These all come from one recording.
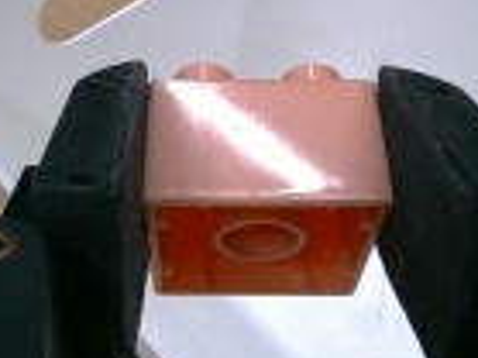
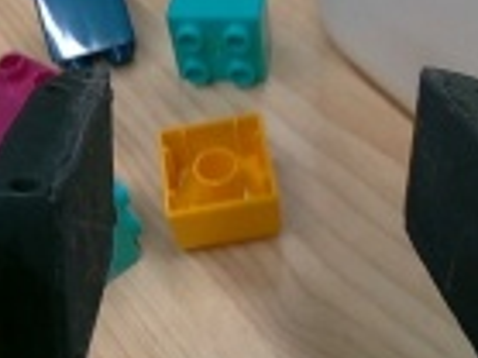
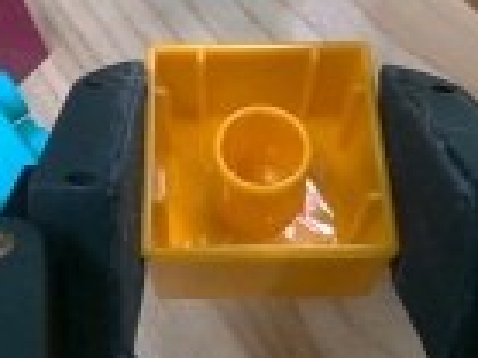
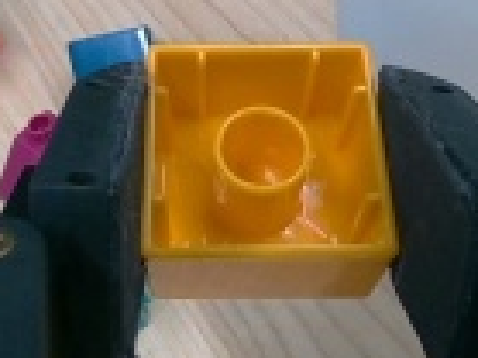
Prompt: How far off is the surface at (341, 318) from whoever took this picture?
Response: approx. 23.8 cm

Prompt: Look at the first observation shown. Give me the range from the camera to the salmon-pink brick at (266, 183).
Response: approx. 9.7 cm

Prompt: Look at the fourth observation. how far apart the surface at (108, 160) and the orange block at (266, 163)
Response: approx. 4.1 cm

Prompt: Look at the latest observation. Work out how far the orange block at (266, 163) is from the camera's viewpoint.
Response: approx. 11.6 cm

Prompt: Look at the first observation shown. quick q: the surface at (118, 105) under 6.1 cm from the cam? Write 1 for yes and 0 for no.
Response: 0

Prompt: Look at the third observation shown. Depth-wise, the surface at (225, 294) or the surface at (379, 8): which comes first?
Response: the surface at (225, 294)

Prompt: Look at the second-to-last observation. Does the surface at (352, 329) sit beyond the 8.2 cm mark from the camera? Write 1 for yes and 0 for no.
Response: 1

